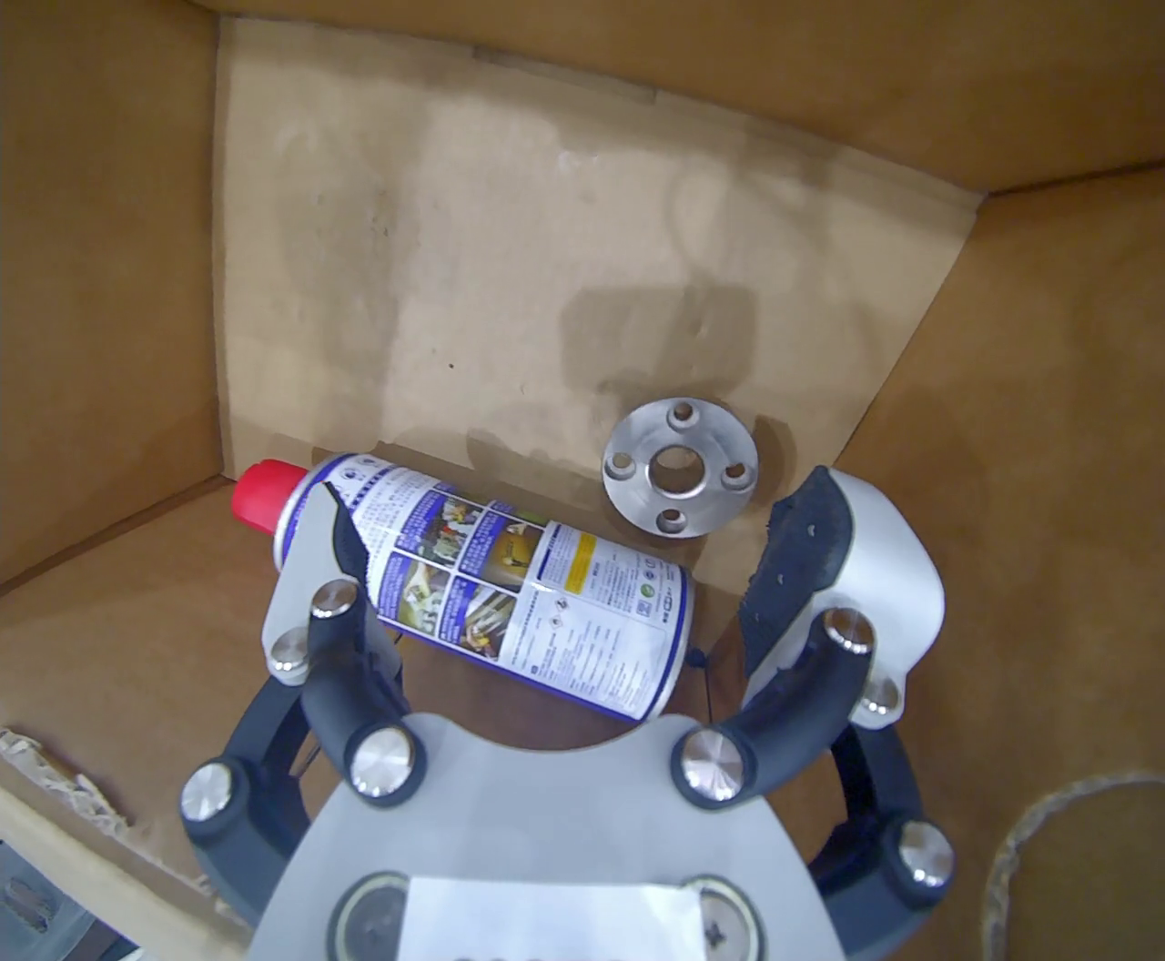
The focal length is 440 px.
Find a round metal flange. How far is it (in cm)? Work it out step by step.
Location: (693, 499)
Endpoints: (606, 449), (754, 486)
Span in the image = √((754 − 606)² + (486 − 449)²) = 153 px
Actual span ≈ 5.6 cm
Distance = focal length × actual span / span in the image = 440 × 5.6 / 153 = 16.1 cm
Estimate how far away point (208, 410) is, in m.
0.22
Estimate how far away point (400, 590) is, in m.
0.16
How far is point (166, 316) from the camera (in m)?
0.18
